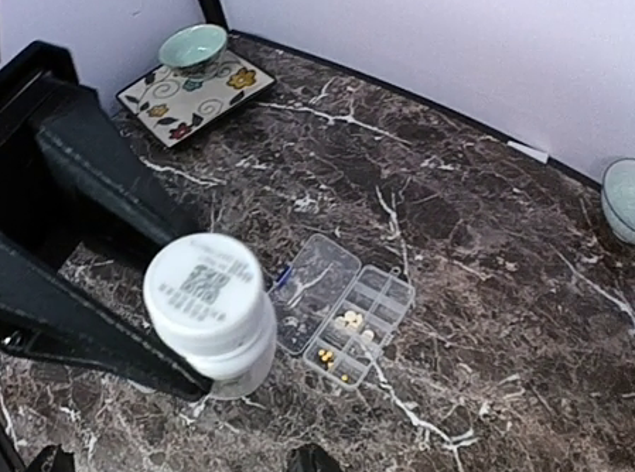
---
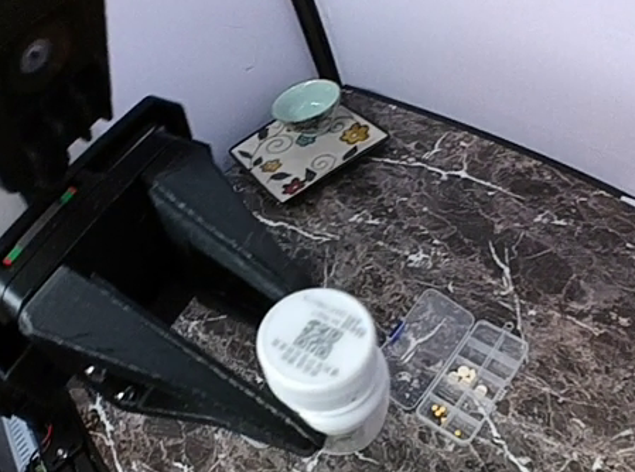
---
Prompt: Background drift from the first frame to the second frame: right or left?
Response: Right.

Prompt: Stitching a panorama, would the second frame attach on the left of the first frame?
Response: Yes.

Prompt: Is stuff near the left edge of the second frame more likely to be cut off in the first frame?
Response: Yes.

